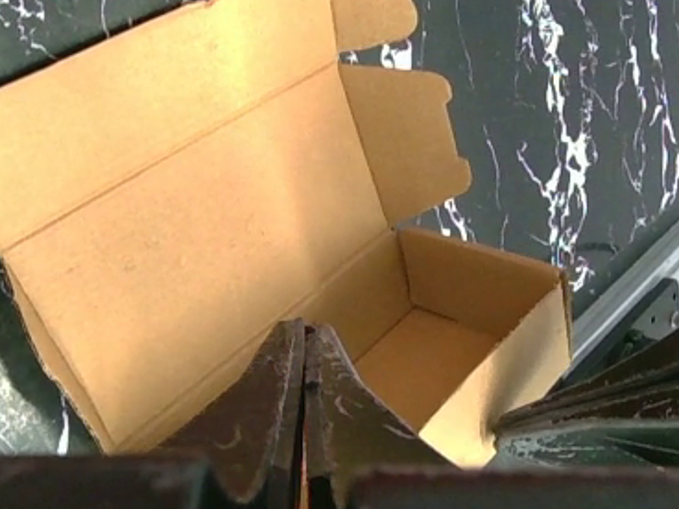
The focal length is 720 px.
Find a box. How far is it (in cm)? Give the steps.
Pixel: (194, 183)
Endpoints: (42, 362), (467, 174)
Size in the image = sqrt((467 - 42)**2 + (362 - 174)**2) = 465 px
Real size ~ 19.8 cm
Distance = focal length * real size / size in the image = 720 * 19.8 / 465 = 30.7 cm
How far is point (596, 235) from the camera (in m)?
0.515
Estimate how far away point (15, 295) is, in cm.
24.7
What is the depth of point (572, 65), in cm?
46.3
